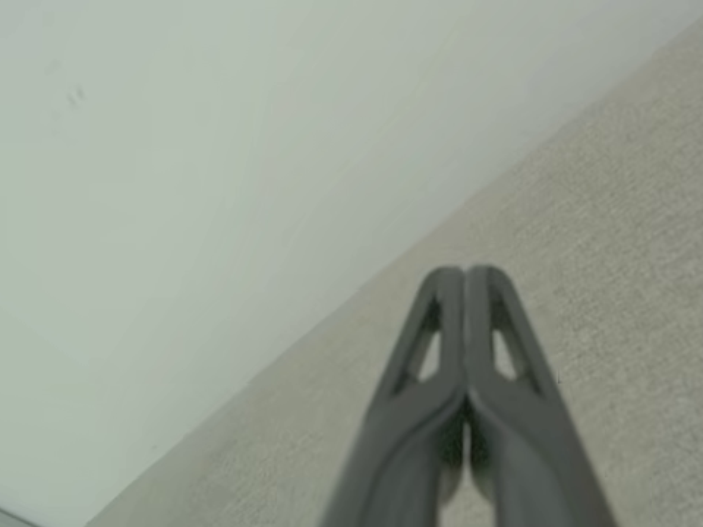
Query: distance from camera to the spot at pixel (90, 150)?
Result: 72.4 cm
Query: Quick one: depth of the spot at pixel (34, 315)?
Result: 86.6 cm
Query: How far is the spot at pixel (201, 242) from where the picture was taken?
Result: 77.0 cm
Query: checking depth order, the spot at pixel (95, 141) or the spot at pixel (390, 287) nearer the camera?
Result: The spot at pixel (390, 287)
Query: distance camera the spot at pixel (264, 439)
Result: 48.3 cm
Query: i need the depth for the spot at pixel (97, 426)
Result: 97.1 cm
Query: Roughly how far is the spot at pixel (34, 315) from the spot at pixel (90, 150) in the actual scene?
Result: 24.3 cm
